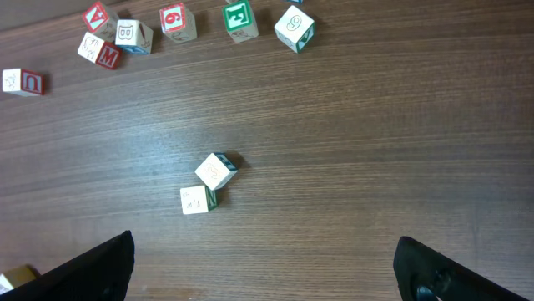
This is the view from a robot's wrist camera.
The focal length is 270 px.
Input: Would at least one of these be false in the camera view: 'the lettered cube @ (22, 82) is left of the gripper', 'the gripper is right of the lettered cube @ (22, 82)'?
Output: No.
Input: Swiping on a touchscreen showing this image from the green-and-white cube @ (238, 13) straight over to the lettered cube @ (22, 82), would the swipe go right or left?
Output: Left.
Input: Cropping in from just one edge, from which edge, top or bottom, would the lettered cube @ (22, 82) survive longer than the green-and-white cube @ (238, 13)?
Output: Top.
